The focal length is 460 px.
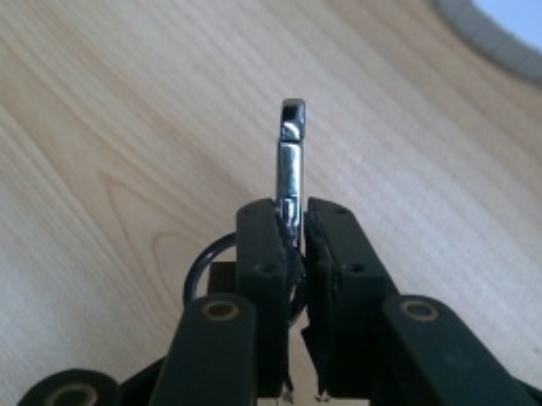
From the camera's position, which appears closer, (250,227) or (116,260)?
(250,227)

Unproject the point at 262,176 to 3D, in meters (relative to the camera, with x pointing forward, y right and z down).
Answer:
(0.172, -0.003, -0.010)

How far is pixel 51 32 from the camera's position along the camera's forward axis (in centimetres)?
18.1

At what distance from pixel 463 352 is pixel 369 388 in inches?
0.92

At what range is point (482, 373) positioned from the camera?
58mm

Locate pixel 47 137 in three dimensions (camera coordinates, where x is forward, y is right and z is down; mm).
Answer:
(174, -87, -26)

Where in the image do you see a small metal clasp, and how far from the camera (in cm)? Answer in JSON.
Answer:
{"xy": [289, 164], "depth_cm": 9.8}

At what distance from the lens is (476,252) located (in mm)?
169

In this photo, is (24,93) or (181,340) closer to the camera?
(181,340)

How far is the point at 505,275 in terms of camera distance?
0.168m

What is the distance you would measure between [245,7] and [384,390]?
0.514 feet

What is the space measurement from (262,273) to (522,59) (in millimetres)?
150

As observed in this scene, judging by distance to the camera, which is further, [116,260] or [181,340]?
[116,260]

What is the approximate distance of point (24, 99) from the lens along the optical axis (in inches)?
6.93

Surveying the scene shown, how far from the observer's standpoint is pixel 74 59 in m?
0.179

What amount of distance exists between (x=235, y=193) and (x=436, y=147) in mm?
78

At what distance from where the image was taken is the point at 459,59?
18.1 cm

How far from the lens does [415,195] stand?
0.172 metres

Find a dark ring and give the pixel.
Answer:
[206,264]
